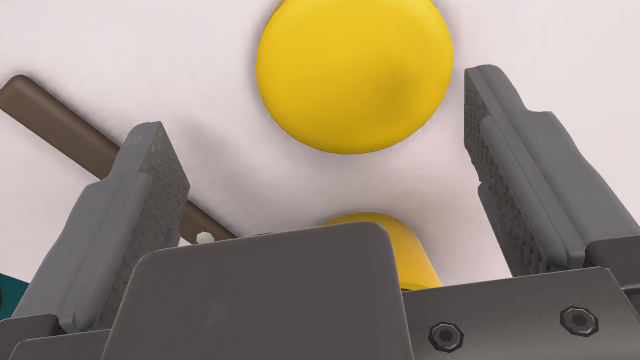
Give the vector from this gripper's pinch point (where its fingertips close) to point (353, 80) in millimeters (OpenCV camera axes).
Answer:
(13, -20, 18)

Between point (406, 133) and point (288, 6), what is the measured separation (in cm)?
6.7

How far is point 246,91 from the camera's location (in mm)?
187

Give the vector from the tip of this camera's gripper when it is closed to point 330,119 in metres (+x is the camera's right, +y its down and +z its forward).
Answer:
(0.005, -0.007, 0.028)

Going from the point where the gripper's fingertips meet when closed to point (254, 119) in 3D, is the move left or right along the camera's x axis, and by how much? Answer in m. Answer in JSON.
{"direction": "left", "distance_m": 0.025}

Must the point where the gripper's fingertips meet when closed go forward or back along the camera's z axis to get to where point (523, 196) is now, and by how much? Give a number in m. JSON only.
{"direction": "back", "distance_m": 0.057}

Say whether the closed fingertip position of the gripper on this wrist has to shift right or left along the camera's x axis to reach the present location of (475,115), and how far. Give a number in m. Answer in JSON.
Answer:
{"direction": "right", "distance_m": 0.046}

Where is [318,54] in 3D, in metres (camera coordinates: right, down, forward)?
(-0.001, -0.044, 0.169)

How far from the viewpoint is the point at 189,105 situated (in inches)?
7.49

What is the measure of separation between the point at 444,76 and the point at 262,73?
0.066 m

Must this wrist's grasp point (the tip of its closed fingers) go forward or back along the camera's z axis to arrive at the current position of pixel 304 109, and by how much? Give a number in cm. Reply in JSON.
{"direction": "forward", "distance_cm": 2.5}

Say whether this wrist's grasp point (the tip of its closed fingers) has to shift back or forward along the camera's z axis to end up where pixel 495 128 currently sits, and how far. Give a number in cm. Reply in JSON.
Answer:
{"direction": "back", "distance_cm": 3.9}

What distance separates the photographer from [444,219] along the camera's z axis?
0.761ft

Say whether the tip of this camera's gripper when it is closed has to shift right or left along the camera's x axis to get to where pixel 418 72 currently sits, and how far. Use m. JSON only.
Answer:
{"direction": "right", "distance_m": 0.037}

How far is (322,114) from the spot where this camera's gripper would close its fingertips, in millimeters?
28

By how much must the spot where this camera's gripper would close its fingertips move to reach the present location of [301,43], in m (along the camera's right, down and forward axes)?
(-0.005, -0.031, 0.008)

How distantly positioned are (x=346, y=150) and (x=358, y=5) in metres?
0.059

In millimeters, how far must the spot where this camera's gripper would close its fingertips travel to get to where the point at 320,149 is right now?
39

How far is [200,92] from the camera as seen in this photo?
0.613ft

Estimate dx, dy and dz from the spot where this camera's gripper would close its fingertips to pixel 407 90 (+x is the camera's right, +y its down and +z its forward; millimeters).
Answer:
(34, -17, 21)
